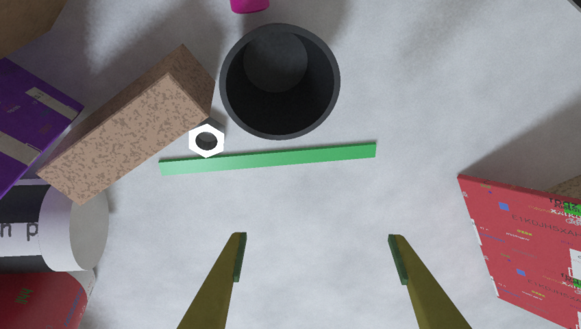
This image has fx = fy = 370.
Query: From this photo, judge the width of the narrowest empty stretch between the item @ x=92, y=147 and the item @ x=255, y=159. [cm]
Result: 2
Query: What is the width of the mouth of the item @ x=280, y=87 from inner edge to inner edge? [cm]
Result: 5
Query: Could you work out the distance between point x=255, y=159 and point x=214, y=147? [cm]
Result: 3
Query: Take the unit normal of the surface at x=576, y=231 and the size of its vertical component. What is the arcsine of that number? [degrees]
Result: 37
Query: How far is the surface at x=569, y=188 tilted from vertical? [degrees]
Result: 0
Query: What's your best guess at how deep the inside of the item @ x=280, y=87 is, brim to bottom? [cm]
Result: 3
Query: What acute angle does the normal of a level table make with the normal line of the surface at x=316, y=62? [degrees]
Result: 77
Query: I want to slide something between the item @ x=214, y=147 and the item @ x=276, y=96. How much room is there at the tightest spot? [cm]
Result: 3
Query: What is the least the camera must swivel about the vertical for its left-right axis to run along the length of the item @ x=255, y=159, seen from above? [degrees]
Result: 2
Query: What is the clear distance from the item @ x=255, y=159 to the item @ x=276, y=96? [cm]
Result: 4
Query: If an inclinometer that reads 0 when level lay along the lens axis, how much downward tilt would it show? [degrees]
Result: 56
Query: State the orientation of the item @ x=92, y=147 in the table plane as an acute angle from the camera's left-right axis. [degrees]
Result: 34
